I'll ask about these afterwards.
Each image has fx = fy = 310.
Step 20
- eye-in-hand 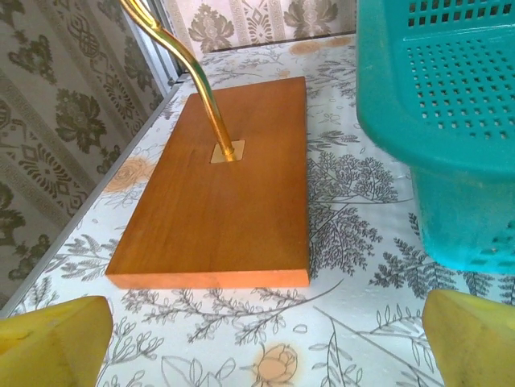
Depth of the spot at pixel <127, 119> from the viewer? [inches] 16 inches
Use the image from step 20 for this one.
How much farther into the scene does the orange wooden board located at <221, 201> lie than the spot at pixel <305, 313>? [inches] 2 inches
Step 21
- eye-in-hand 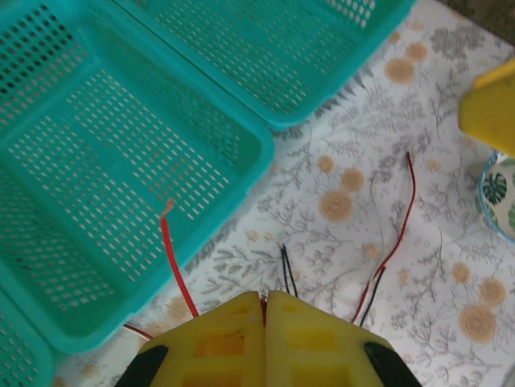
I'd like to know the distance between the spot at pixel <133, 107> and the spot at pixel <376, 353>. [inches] 17 inches
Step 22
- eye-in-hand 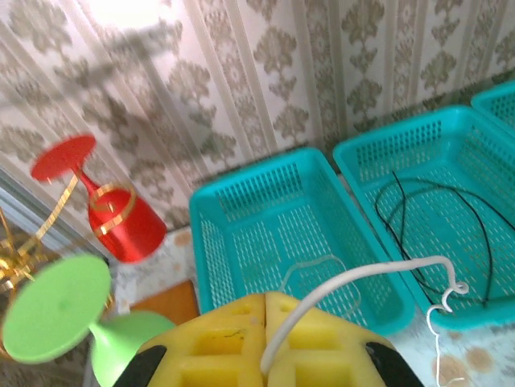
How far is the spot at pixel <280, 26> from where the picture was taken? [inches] 18 inches
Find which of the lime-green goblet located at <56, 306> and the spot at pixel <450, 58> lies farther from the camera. The spot at pixel <450, 58>
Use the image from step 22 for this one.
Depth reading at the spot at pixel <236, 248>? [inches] 24 inches
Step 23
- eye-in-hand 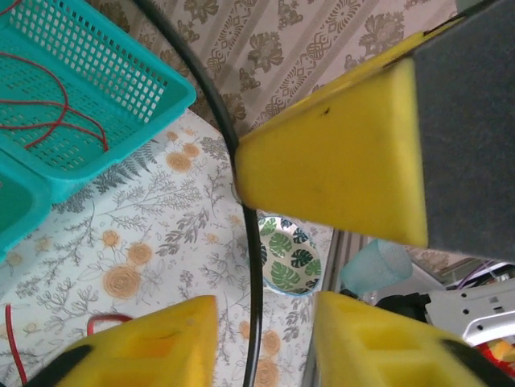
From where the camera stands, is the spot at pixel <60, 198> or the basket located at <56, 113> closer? The spot at pixel <60, 198>
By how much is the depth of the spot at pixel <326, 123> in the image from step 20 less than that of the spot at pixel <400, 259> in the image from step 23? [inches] 9 inches
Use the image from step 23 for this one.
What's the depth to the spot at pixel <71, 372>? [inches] 2 inches
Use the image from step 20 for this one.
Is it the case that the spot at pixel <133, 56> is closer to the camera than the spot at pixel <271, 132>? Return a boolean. False
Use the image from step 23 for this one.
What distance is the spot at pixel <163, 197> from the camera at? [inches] 18 inches
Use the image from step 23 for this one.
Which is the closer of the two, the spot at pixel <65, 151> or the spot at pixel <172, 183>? The spot at pixel <65, 151>
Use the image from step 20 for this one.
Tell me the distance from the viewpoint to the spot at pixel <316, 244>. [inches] 7 inches
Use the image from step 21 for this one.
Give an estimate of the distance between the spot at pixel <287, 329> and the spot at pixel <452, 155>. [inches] 16 inches
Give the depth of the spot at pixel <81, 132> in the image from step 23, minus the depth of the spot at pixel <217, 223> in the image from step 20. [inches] 10 inches
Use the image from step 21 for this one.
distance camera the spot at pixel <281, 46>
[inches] 17 inches
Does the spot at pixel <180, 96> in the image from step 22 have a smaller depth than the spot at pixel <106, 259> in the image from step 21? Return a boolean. False
